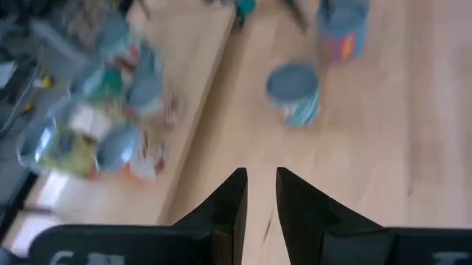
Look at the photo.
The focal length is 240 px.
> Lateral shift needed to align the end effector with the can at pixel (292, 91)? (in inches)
Right: 2.1 inches
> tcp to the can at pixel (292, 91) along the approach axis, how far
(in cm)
Around 18.8 centimetres
